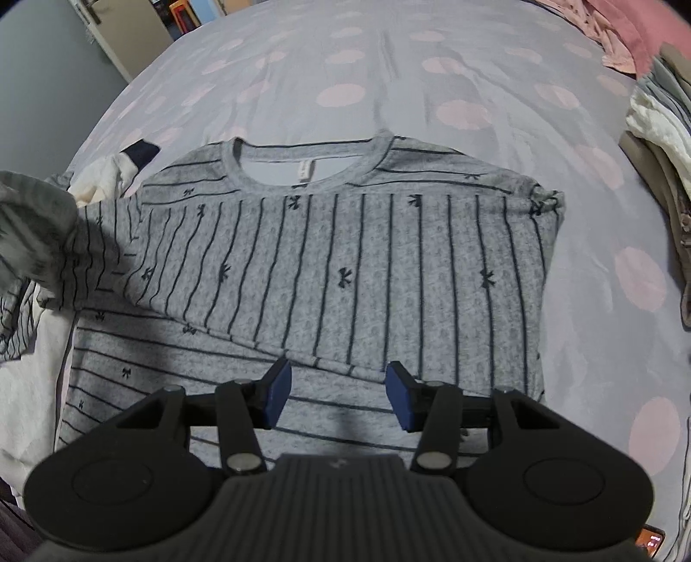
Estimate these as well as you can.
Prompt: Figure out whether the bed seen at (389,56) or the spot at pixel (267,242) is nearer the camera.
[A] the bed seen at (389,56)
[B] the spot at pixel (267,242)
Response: [B] the spot at pixel (267,242)

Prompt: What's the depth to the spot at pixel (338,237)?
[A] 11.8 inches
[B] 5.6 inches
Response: [A] 11.8 inches

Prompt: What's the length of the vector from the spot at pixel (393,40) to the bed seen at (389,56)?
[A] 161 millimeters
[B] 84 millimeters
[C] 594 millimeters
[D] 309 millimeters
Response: [B] 84 millimeters

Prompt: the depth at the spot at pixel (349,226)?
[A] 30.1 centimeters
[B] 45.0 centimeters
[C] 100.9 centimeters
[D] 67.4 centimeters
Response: [A] 30.1 centimeters

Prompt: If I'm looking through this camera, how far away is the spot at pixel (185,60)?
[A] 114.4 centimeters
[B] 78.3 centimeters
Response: [B] 78.3 centimeters

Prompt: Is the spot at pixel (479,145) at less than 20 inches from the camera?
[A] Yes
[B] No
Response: [A] Yes

